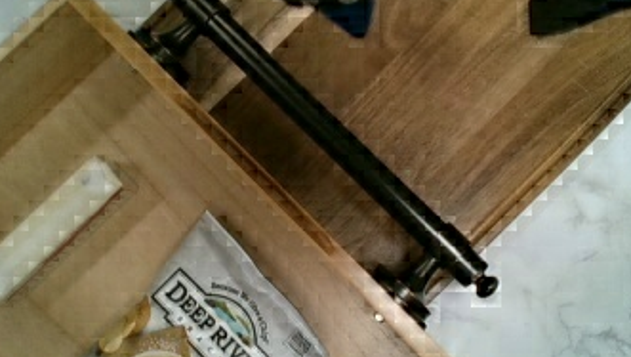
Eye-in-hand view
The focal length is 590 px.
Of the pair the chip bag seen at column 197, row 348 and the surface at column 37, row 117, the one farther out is the surface at column 37, row 117.
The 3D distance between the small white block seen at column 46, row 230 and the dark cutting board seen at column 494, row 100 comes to 13.1 in.
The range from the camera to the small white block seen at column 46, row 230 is 15.8 in.
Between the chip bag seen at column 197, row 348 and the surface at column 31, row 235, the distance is 5.3 in.
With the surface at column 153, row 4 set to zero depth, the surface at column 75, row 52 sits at -2.5 in.
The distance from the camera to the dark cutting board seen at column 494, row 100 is 17.4 in.
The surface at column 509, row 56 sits 17.6 in from the camera.
